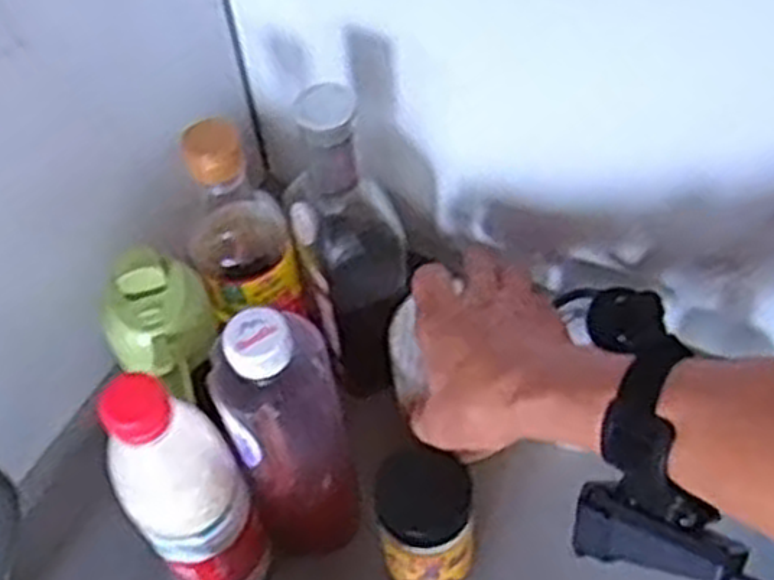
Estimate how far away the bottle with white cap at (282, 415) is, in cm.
60.3
